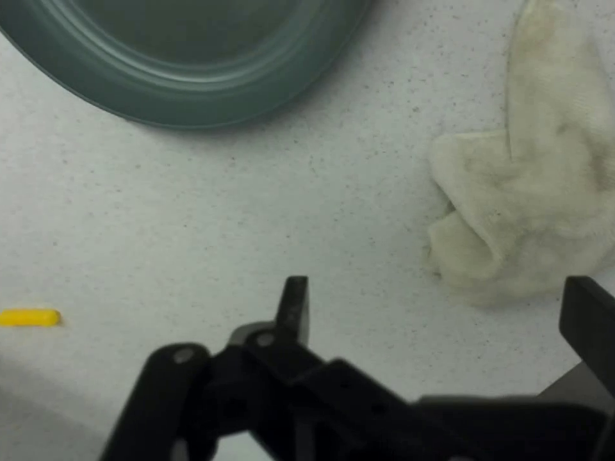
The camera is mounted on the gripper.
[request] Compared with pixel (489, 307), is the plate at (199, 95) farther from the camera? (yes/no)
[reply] no
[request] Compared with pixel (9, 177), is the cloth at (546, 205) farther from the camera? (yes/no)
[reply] no
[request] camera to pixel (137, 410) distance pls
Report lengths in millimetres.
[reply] 94 millimetres
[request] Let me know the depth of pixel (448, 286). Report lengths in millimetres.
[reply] 354 millimetres
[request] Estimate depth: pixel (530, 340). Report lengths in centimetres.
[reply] 39.1 centimetres
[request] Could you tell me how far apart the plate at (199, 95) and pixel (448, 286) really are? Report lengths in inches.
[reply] 8.9 inches
